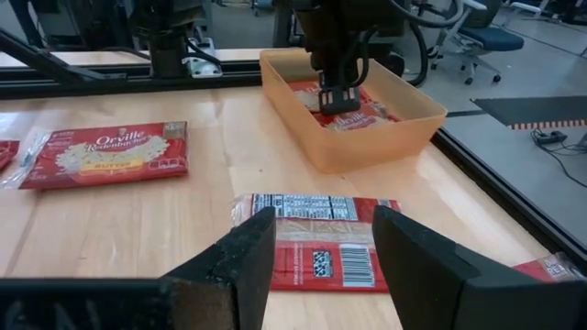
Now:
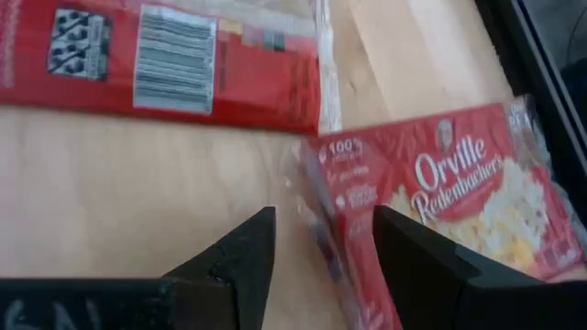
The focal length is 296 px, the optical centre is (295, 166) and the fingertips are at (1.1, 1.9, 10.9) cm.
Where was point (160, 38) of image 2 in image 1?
[348, 256]
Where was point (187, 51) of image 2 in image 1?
[359, 260]
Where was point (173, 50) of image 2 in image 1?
[354, 260]
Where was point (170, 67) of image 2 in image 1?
[354, 267]
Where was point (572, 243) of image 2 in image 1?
out of view
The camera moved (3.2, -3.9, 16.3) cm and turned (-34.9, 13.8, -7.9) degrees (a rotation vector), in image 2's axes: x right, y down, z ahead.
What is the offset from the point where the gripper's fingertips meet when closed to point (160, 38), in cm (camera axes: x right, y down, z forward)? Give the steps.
In image 1: (348, 256)
Lens distortion: small
With the camera's turn undone = (348, 256) rotated by (34.9, -13.8, 7.9) degrees = (274, 71)
Disparity in x = 274 - 160 = 114 px
Pixels from centre = 274 - 295 = -21 px
Depth = (focal length * move right - pixels from centre * move ahead) / disparity = (296 * 3.2 - (-21) * 16.3) / 114 = (947.2 - (-342.3)) / 114 = 1289.5 / 114 = 11.3 cm
Right of the camera = (x - centre x) * depth / focal length = (160 - 295) * 11.3 / 296 = -5.2 cm
Down from the camera = (y - centre y) * depth / focal length = (38 - 166) * 11.3 / 296 = -4.9 cm
Offset = (right, down, depth) - fingertips = (-5.2, -4.9, 11.3) - (1.1, 1.9, 10.9) = (-6.3, -6.8, 0.4) cm
Would the fingertips close on that exact spot? no
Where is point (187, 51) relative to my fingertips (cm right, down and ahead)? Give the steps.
In image 1: (359, 260)
Lens distortion: small
With the camera's turn undone = (359, 260) rotated by (34.9, -13.8, 7.9) degrees = (284, 76)
Disparity in x = 284 - 187 = 97 px
Pixels from centre = 284 - 295 = -11 px
Depth = (focal length * move right - pixels from centre * move ahead) / disparity = (296 * 3.2 - (-11) * 16.3) / 97 = (947.2 - (-179.3)) / 97 = 1126.5 / 97 = 11.6 cm
Right of the camera = (x - centre x) * depth / focal length = (187 - 295) * 11.6 / 296 = -4.2 cm
Down from the camera = (y - centre y) * depth / focal length = (51 - 166) * 11.6 / 296 = -4.5 cm
Offset = (right, down, depth) - fingertips = (-4.2, -4.5, 11.6) - (1.1, 1.9, 10.9) = (-5.3, -6.4, 0.7) cm
Would the fingertips close on that exact spot? no
